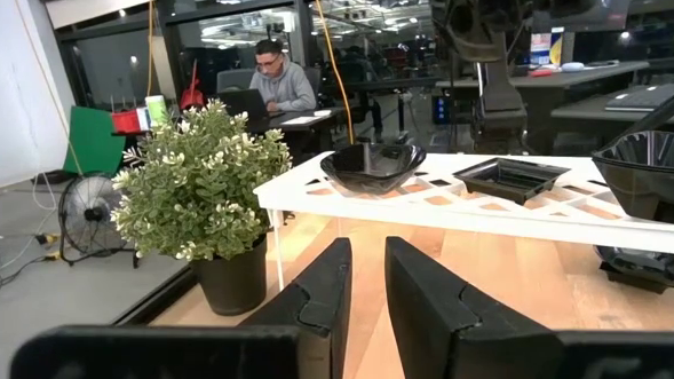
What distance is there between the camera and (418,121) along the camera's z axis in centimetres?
338.1

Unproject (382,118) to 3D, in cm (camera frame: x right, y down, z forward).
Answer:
(42.5, -65.9, 344.8)

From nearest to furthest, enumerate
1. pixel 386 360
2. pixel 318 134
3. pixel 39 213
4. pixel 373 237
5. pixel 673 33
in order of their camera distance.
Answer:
pixel 386 360
pixel 373 237
pixel 318 134
pixel 673 33
pixel 39 213

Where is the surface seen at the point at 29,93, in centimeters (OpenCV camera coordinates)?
(-316.6, -99.0, 375.7)

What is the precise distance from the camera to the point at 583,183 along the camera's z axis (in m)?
0.277

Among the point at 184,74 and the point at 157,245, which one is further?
the point at 184,74

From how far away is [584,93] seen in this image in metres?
1.238

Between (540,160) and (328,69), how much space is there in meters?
3.254

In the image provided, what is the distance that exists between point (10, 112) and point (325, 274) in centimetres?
487.8

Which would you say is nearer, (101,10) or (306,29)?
(306,29)

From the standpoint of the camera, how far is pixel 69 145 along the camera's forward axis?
371.8cm

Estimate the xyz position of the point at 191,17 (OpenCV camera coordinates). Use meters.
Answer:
(-1.521, -1.798, 3.851)

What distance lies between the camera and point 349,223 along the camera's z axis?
1.964ft

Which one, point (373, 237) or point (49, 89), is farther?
point (49, 89)

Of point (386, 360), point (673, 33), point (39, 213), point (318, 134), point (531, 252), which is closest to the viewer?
point (386, 360)

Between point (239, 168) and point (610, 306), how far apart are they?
0.370 meters

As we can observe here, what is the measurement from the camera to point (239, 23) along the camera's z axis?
3.797 metres

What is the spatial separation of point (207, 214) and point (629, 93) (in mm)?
1462

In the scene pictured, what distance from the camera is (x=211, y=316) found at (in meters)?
0.403

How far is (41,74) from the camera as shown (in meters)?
3.842

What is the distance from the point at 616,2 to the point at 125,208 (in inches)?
65.62

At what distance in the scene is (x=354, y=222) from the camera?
0.597 m

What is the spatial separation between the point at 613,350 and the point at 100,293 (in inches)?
103.29
